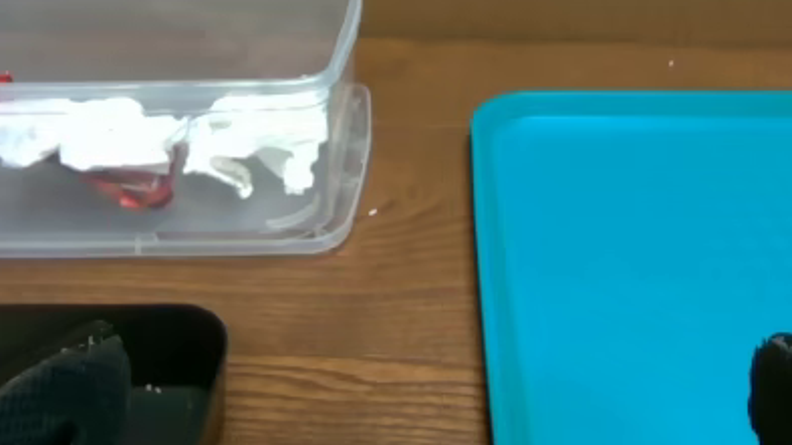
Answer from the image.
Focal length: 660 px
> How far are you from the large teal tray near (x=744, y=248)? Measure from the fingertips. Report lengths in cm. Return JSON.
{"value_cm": 32.0}
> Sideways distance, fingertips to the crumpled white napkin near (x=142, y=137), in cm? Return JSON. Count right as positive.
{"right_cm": -14.9}
